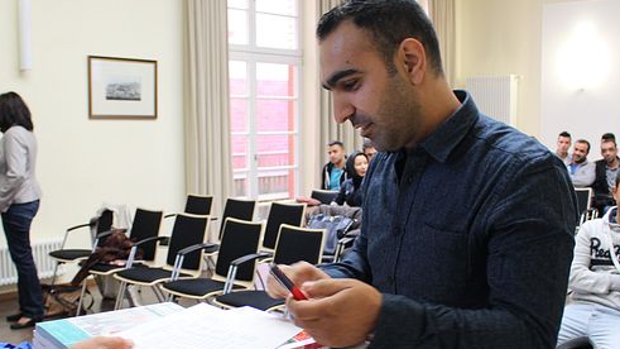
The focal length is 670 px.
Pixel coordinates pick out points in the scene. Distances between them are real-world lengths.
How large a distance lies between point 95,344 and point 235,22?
727 cm

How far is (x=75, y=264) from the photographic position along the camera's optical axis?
6.52 metres

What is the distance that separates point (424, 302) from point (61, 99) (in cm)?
591

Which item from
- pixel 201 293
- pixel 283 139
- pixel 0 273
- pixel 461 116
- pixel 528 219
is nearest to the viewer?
pixel 528 219

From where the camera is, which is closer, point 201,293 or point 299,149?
point 201,293

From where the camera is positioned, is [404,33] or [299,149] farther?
[299,149]

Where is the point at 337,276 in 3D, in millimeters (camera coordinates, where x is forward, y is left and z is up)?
(1427, -59, -216)

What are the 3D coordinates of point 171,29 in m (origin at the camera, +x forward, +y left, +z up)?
(7.17, 1.48, 1.54)

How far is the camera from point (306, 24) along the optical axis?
28.6ft

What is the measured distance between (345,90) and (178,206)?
6.37 meters

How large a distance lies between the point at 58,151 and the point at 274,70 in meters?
3.14

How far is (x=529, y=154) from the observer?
1110mm

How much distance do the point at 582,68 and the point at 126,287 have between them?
7613 millimetres

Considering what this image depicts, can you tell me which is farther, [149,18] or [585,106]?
[585,106]

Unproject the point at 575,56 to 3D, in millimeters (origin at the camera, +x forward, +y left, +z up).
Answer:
(10076, -3977, 1771)

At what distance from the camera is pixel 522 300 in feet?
3.35

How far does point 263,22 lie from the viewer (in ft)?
27.4

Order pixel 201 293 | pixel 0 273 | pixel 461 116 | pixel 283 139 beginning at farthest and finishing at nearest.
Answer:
pixel 283 139, pixel 0 273, pixel 201 293, pixel 461 116

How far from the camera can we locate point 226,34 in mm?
7545

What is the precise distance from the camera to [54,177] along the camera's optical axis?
633 centimetres

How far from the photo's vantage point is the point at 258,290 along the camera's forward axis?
4.66 meters

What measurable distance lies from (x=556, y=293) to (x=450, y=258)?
0.60ft

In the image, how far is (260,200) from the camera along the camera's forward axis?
845 cm
